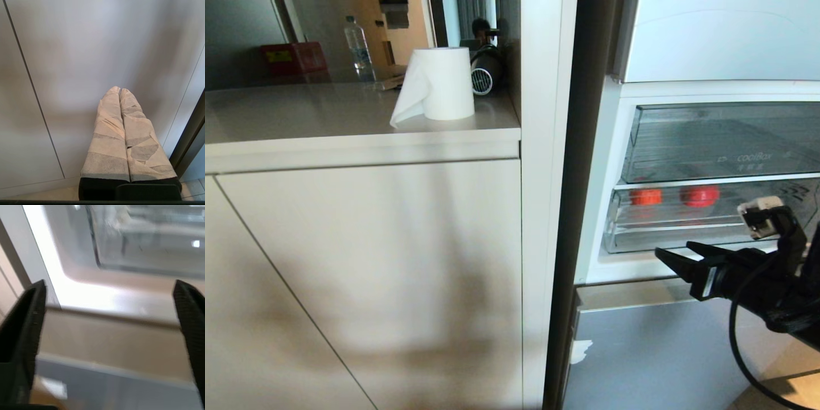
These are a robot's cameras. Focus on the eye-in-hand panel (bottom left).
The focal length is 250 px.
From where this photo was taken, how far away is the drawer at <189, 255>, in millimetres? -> About 250 mm.
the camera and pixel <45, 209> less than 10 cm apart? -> No.
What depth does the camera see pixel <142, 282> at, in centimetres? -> About 25.6 cm.
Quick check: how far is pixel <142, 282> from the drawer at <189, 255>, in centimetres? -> About 5.4 cm.
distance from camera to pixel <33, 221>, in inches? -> About 8.1 in.
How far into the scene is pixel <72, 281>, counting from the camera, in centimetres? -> About 26.3 cm.
